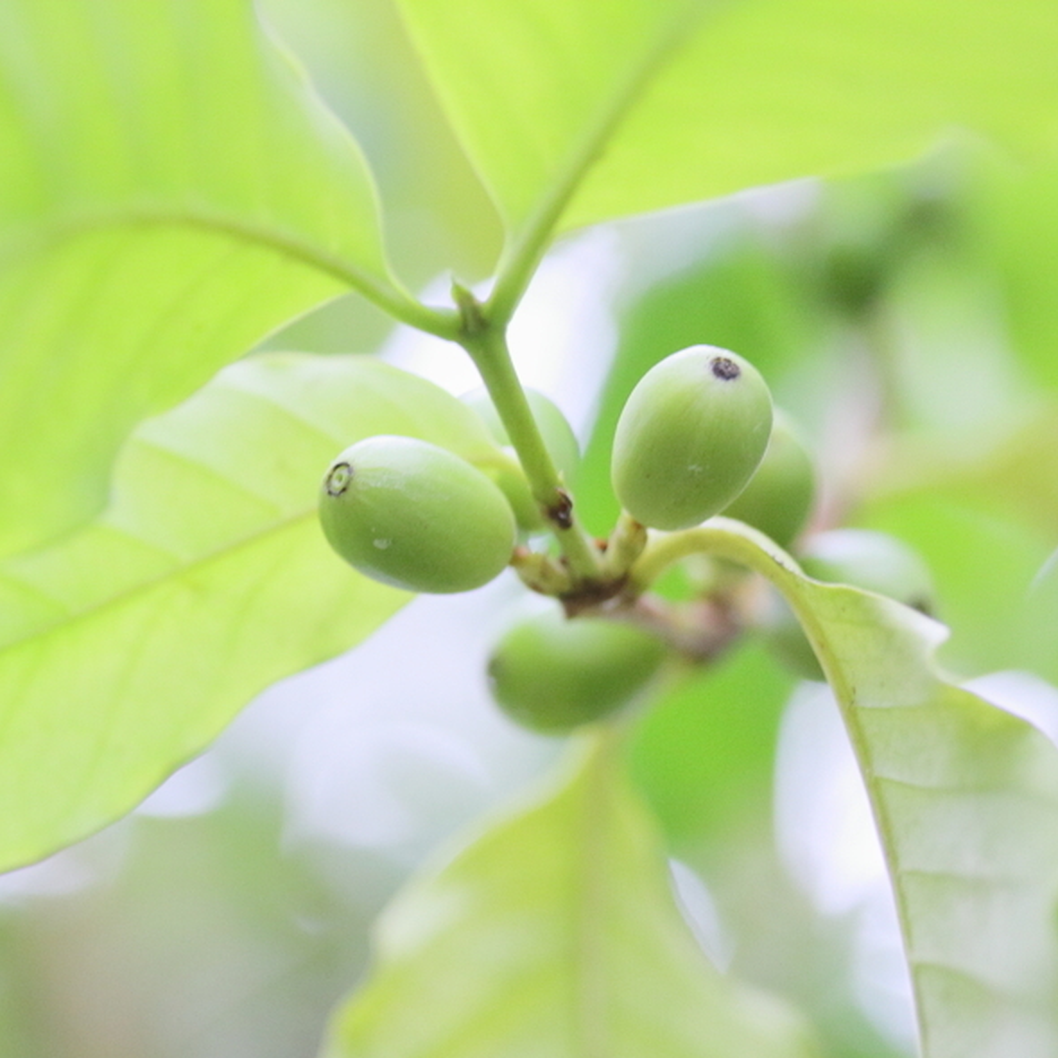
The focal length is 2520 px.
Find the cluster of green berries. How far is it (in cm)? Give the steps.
Pixel: (655, 477)
Endpoints: (336, 549), (908, 549)
Apparent span = 908 - 336 = 572 px
Actual span ≈ 4.0 cm
Depth = focal length * actual span / apparent span = 2520 * 4.0 / 572 = 17.6 cm
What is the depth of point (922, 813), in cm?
18.1
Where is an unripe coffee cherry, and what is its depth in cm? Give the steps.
Pixel: (415, 517)
Endpoints: (325, 479), (510, 551)
Apparent span = sqrt((510 - 325)^2 + (551 - 479)^2) = 199 px
Actual span ≈ 1.4 cm
Depth = focal length * actual span / apparent span = 2520 * 1.4 / 199 = 17.7 cm
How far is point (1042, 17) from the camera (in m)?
0.179
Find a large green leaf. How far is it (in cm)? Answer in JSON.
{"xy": [112, 637], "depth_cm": 19.4}
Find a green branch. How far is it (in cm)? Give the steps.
Pixel: (526, 438)
Endpoints: (461, 287), (589, 578)
Apparent span = sqrt((589 - 461)^2 + (578 - 287)^2) = 318 px
Actual span ≈ 2.3 cm
Depth = focal length * actual span / apparent span = 2520 * 2.3 / 318 = 18.2 cm
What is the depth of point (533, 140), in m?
0.182
